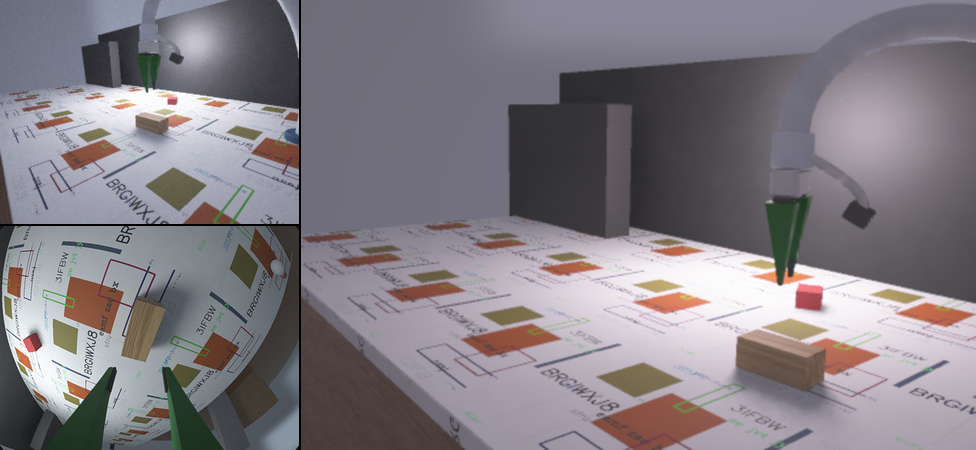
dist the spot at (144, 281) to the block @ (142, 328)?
Approximately 9cm.
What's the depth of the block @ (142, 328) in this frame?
About 19cm from the camera.
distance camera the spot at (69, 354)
Depth: 27cm.
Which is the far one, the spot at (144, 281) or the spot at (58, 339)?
The spot at (58, 339).
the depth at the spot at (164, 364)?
About 29cm from the camera.
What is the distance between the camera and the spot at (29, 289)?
Maybe 17cm.
